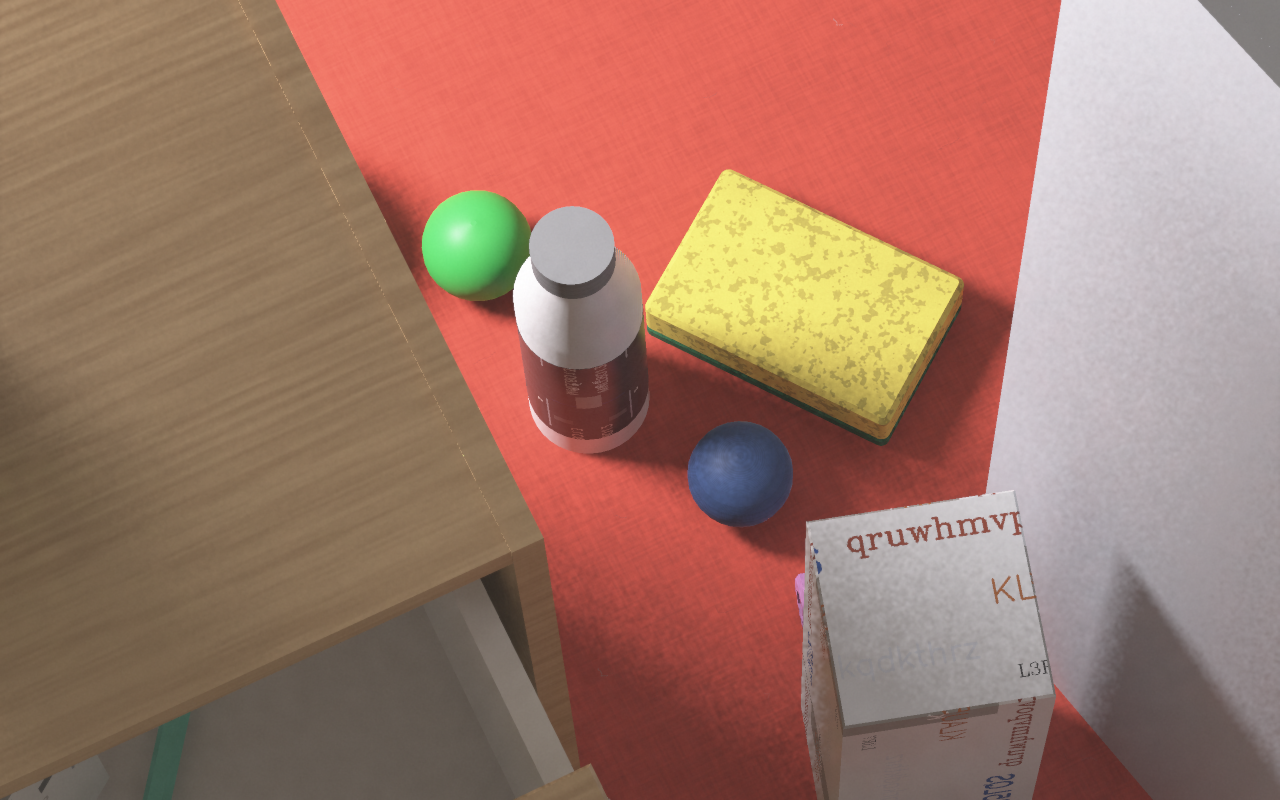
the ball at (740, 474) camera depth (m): 1.43
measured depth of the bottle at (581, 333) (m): 1.38
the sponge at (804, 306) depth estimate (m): 1.47
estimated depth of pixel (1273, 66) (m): 0.93
